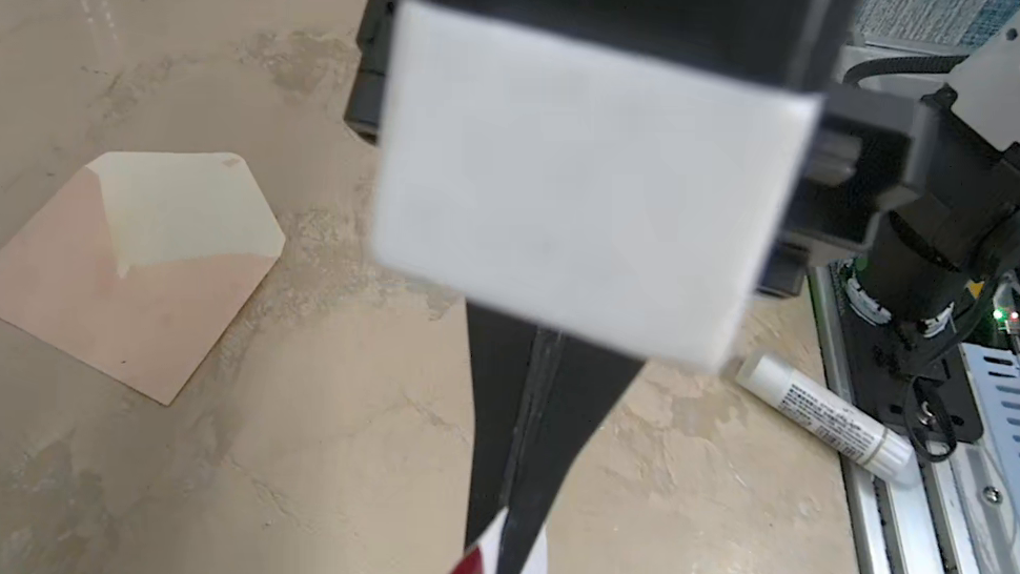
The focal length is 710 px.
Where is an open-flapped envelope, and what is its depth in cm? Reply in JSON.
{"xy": [125, 303], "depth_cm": 44.4}
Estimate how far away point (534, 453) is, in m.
0.131
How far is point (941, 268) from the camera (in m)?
0.418
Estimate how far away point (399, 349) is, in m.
0.440
